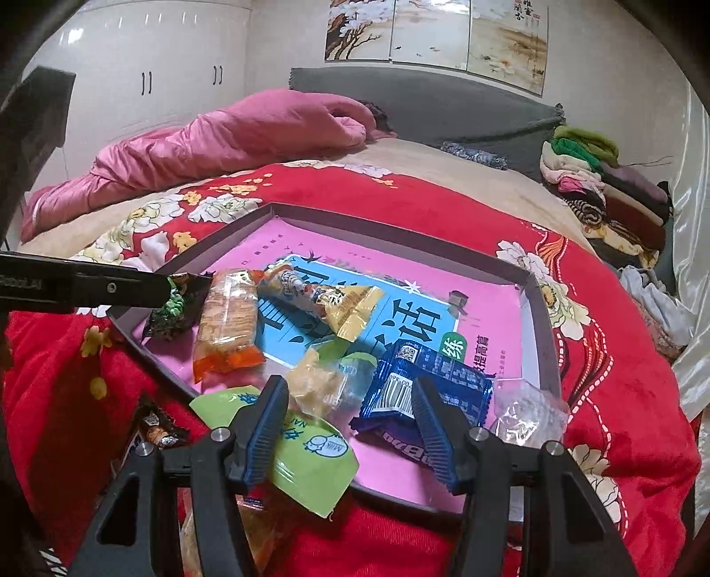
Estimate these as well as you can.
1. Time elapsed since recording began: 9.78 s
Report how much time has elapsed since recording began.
9.78 seconds
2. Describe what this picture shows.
A robot gripper is held over a shallow box of colourful wrapped snacks resting on a red floral cover on a bed, with a wardrobe and a pile of folded fabrics in the background.
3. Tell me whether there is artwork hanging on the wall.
Yes, there is artwork hanging on the wall.
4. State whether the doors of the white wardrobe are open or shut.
The wardrobe doors are shut.
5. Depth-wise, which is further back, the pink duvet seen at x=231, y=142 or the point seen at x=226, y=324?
The pink duvet
